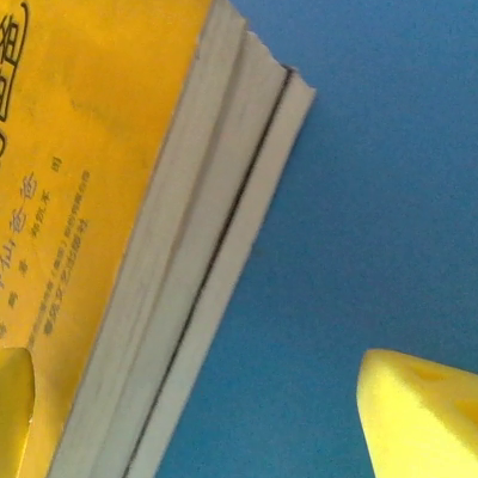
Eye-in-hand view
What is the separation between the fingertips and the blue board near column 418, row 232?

I estimate 59 millimeters.

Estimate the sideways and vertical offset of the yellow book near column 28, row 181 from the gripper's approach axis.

It's 43 millimeters left and 25 millimeters up.

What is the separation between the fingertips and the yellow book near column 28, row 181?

I estimate 62 millimeters.

